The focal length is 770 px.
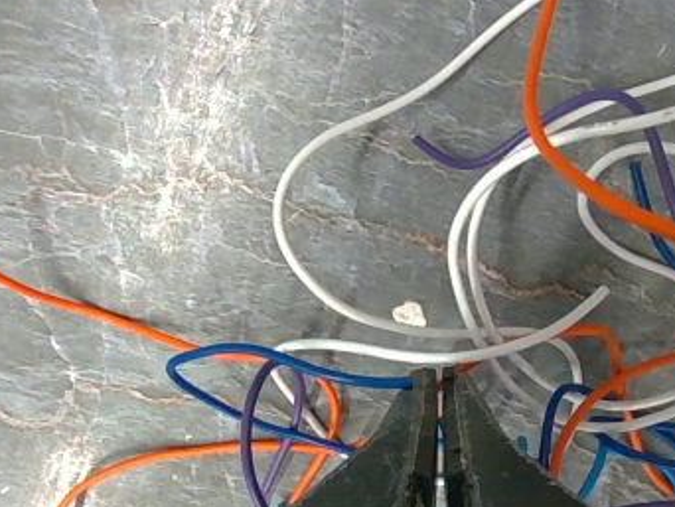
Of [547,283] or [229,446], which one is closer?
[547,283]

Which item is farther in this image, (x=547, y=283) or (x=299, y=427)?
(x=299, y=427)

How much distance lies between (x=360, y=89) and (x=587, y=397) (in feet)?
0.258

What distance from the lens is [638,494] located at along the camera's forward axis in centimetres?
16.3

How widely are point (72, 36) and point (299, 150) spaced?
0.049 m

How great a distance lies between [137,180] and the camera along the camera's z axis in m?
0.167

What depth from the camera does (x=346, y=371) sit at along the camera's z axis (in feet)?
0.555

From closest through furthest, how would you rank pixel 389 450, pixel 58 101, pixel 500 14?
pixel 389 450, pixel 500 14, pixel 58 101

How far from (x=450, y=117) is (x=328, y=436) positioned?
76mm

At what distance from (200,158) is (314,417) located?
0.200 ft

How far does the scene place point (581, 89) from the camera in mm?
143

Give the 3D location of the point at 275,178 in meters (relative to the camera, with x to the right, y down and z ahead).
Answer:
(-0.012, -0.015, 0.161)

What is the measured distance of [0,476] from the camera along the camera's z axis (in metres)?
0.195

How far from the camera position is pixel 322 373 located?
0.168 m

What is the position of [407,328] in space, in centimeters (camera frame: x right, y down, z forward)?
(1.5, 1.6, 16.3)

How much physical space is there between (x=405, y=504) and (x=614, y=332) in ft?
0.280

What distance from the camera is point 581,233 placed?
0.150m

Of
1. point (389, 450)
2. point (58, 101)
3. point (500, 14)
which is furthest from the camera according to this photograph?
point (58, 101)

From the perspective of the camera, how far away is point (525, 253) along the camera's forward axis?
6.06 inches

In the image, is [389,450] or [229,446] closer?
[389,450]

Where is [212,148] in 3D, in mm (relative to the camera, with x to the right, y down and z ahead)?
(-25, -21, 162)

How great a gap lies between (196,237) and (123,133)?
0.083 ft

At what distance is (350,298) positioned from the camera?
164 mm
